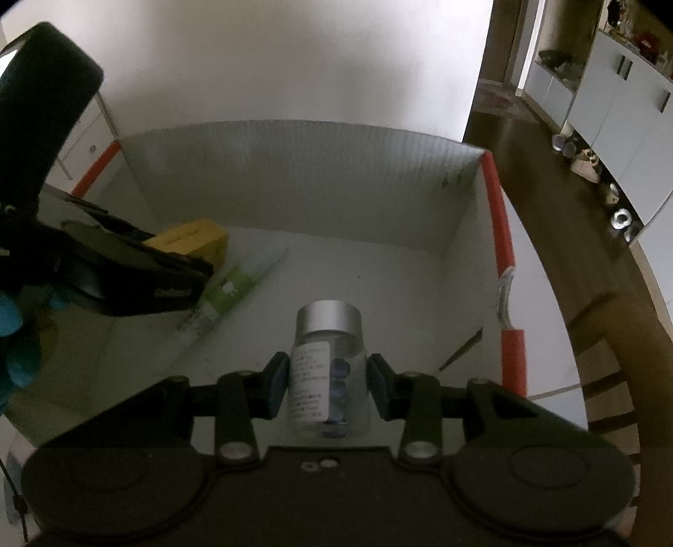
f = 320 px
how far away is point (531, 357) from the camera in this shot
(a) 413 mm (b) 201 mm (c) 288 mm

(b)

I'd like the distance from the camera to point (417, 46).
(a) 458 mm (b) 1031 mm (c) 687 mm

(c)

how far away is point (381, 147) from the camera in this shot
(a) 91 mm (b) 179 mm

(b)

